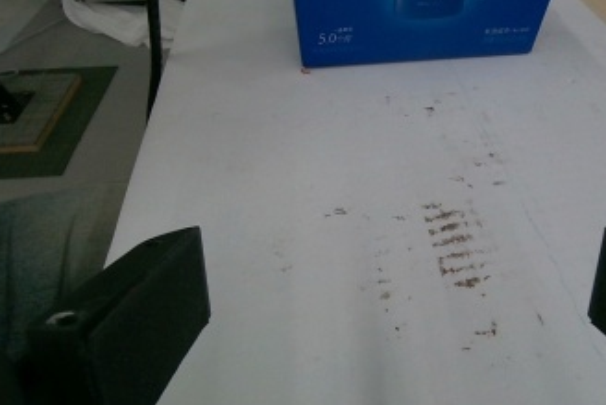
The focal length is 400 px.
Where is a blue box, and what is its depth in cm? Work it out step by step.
Position in the image: (357, 28)
Edges: (300, 32), (536, 32)
Apparent size = 536 - 300 = 236 px
Actual size ~ 23.9 cm
Depth = focal length * actual size / apparent size = 400 * 23.9 / 236 = 40.5 cm
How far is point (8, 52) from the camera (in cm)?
166.5
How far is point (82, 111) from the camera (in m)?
1.42
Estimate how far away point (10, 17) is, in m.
1.85
